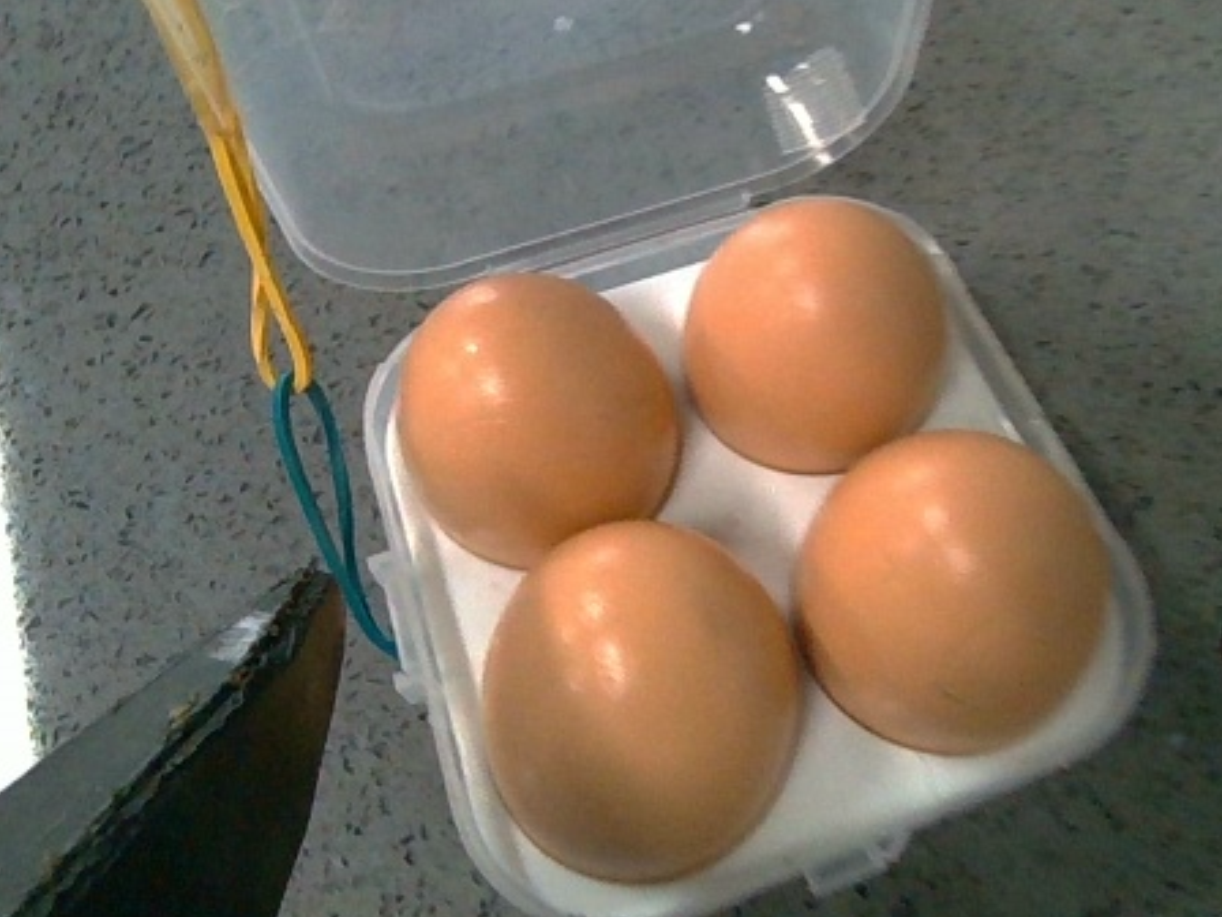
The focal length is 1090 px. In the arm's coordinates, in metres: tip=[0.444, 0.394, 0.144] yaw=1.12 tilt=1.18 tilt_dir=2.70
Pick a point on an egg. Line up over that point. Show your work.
Egg: at (636, 694)
Going straight down, the gripper lands at: (744, 730)
Offset right in the picture: about -0.012 m
Offset up in the picture: about 0.003 m
Picture right, in the arm's axes = (cos(yaw), sin(yaw)) = (cos(1.12), sin(1.12)) = (0.436, 0.900)
Picture up, in the arm's axes = (-sin(yaw), cos(yaw)) = (-0.900, 0.436)
Move = offset right * picture right + offset up * picture up = -0.012 * (0.436, 0.900) + 0.003 * (-0.900, 0.436) = (-0.008, -0.009) m
Goal = tip + move = (0.444, 0.394) + (-0.008, -0.009) = (0.436, 0.385) m
Length of the move = sqrt((-0.008)^2 + (-0.009)^2) = 0.012 m
Lined up before the move (within 0.02 m)? 0.012 < 0.02, so yes
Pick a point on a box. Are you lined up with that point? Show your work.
Box: at (707, 882)
Going straight down, the gripper lands at: (744, 730)
Offset right in the picture: about -0.004 m
Offset up in the picture: about -0.012 m
Picture right, in the arm's axes = (cos(yaw), sin(yaw)) = (cos(1.12), sin(1.12)) = (0.436, 0.900)
Picture up, in the arm's axes = (-sin(yaw), cos(yaw)) = (-0.900, 0.436)
Move = offset right * picture right + offset up * picture up = -0.004 * (0.436, 0.900) + (-0.012) * (-0.900, 0.436) = (0.009, -0.009) m
Goal = tip + move = (0.444, 0.394) + (0.009, -0.009) = (0.453, 0.385) m
Length of the move = sqrt(0.009^2 + (-0.009)^2) = 0.013 m
Lined up (within 0.02 m)? 0.013 < 0.02, so yes
